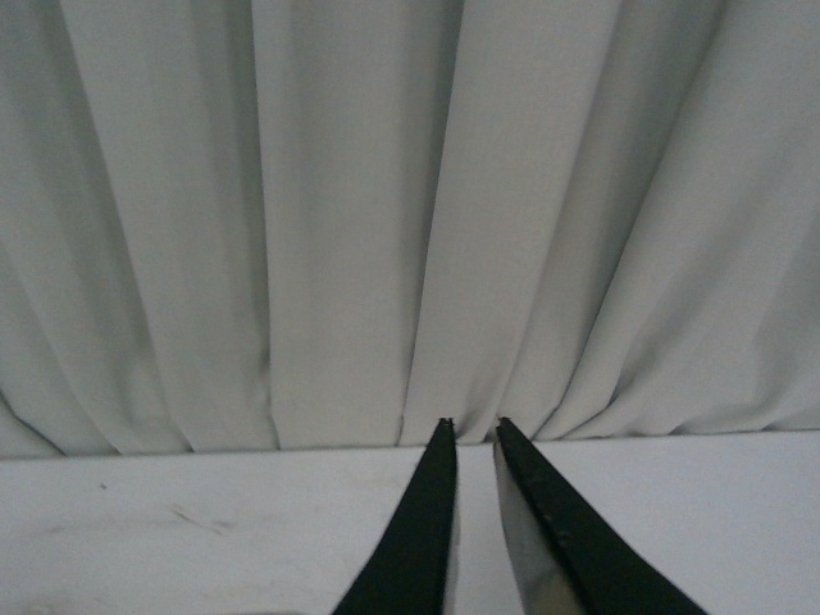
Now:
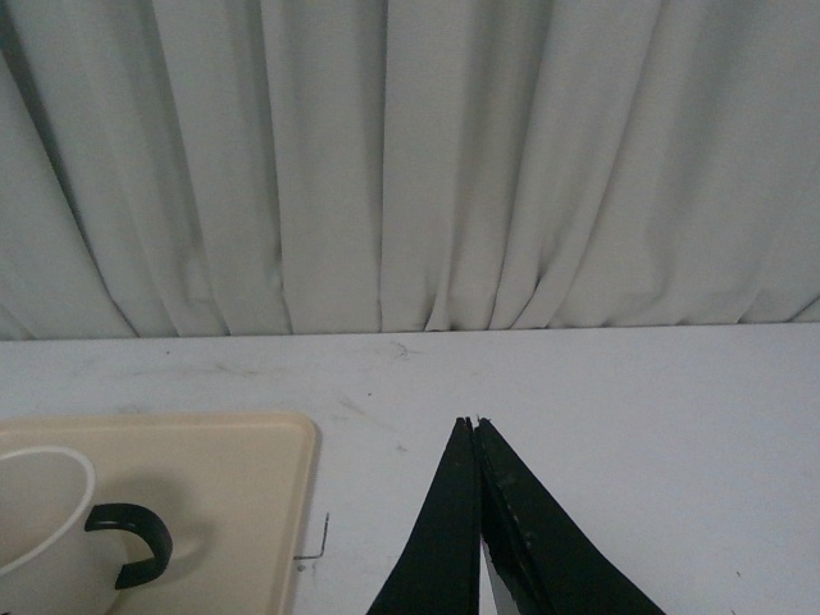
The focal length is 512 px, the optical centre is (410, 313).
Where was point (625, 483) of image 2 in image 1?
out of view
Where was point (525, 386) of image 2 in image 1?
hidden
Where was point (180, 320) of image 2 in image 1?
[120, 439]
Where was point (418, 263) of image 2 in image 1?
[462, 375]
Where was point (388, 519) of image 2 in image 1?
out of view
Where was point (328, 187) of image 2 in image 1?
[345, 283]
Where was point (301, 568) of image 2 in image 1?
out of view
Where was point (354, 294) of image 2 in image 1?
[368, 407]
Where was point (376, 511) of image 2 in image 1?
out of view
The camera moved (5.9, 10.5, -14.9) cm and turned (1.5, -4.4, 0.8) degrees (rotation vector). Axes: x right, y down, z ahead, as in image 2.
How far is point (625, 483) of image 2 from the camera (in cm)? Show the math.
Same point in image 1: out of view, so can't triangulate
Depth by eye ≈ 40.7 cm
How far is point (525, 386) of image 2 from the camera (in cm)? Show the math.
Same point in image 1: hidden, so can't triangulate
Depth by eye ≈ 50.7 cm
